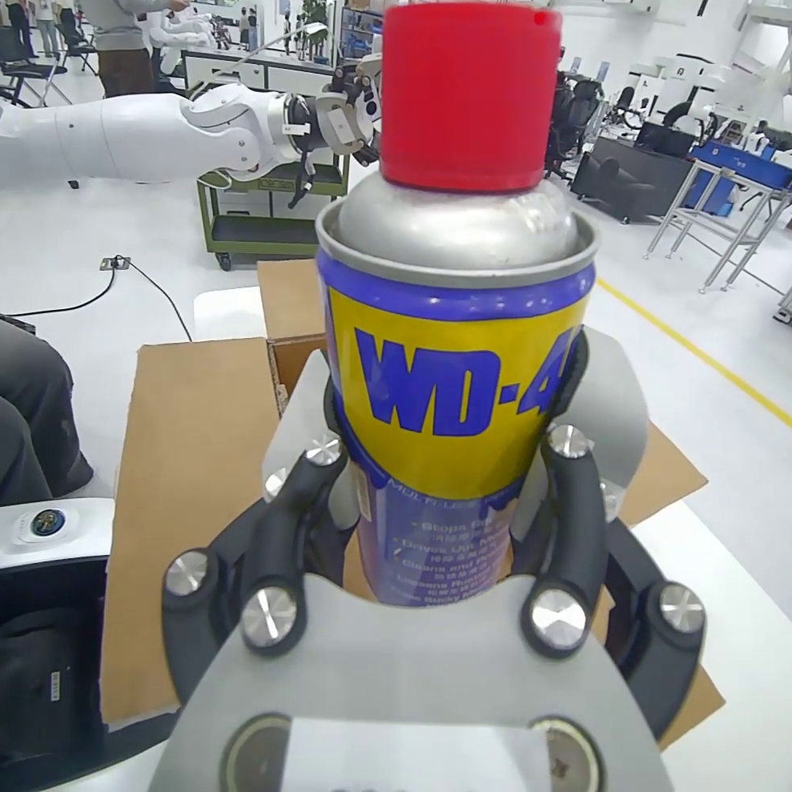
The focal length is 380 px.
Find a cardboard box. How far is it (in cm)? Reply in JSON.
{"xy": [203, 420], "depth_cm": 32.2}
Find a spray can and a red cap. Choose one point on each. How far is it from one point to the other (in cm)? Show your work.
Spray can: pixel (456, 264), depth ≈ 6.9 cm
Red cap: pixel (470, 74), depth ≈ 6.1 cm
Offset in the image plane ≈ 3.0 cm
Depth offset = 6.9 − 6.1 = 0.8 cm
Total distance = √(offset in the image plane² + depth offset²) = √(3.0² + 0.8²) = 3.1 cm
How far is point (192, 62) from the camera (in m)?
1.43
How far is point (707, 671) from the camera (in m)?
0.37
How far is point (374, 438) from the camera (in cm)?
9.1
